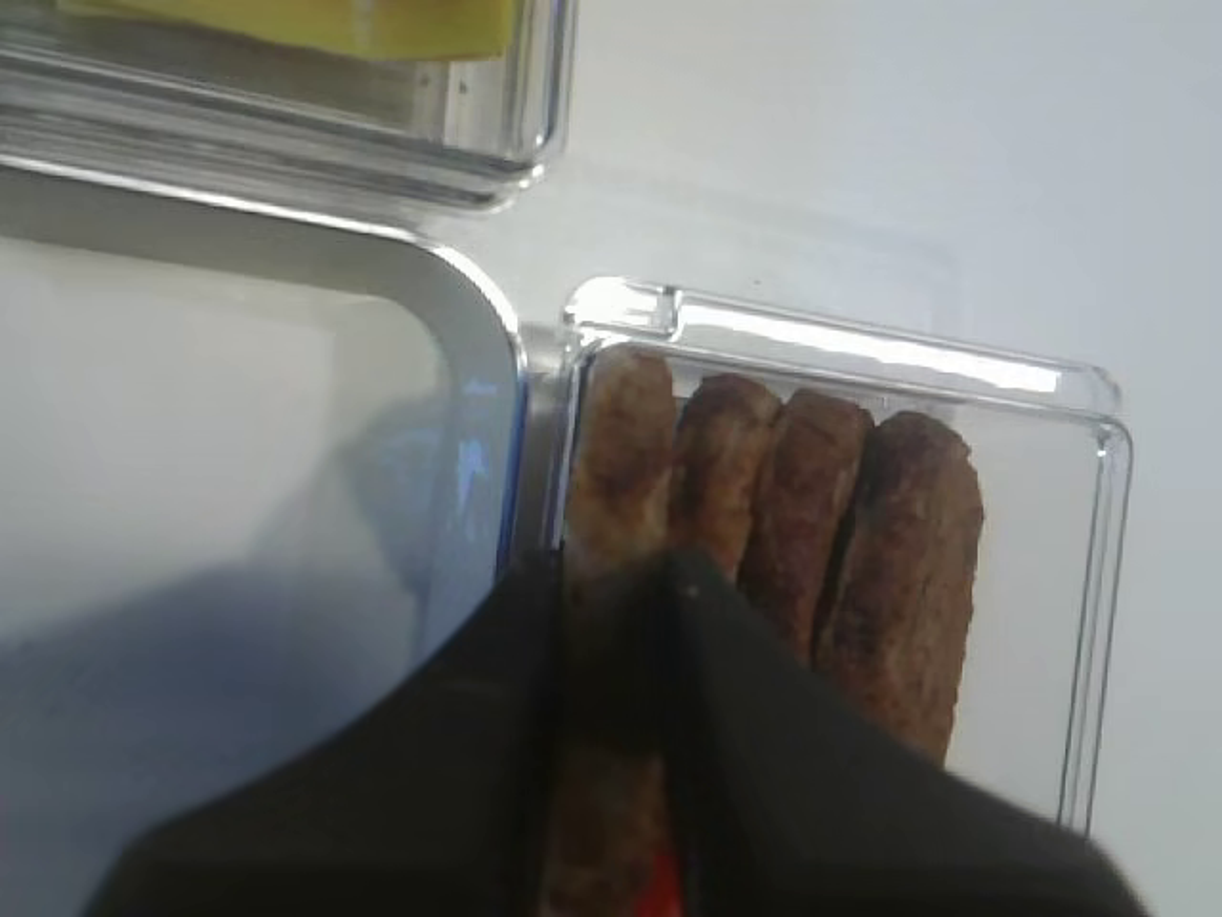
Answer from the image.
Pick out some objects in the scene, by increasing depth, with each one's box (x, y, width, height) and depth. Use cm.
- gray tray: [0, 170, 525, 747]; 19.0 cm
- clear plastic container: [546, 279, 586, 552]; 27.2 cm

